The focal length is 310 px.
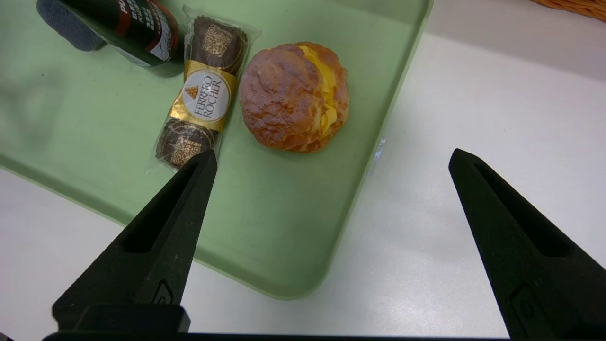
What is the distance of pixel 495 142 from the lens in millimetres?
220

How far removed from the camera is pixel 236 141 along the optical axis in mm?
247

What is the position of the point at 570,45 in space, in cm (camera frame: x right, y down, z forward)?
(18.8, -9.0, 21.6)

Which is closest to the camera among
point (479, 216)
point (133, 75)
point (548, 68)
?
point (479, 216)

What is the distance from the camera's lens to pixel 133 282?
0.210ft

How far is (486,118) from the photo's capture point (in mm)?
222

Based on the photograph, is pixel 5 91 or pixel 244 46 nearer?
pixel 244 46

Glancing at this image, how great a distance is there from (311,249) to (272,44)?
0.541 ft

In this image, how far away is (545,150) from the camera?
0.215 m

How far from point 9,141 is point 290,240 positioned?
27.7cm

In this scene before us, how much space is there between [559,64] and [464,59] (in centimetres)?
6.4

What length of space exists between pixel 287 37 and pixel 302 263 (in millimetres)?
178

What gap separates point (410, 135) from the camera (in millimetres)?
229

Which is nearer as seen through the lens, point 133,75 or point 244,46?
point 244,46

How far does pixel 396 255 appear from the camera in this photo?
226 mm

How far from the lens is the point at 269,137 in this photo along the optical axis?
0.197m

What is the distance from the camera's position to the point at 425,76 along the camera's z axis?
229 millimetres

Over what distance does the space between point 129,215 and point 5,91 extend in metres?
0.173

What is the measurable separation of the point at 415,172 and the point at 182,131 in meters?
0.172

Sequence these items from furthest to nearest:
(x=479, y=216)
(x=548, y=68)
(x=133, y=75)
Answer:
1. (x=133, y=75)
2. (x=548, y=68)
3. (x=479, y=216)

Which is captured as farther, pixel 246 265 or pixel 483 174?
pixel 246 265

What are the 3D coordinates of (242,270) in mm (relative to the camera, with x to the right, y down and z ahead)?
(-50, 77, 241)

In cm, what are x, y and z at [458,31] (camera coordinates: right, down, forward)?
(11.4, -10.5, 22.8)
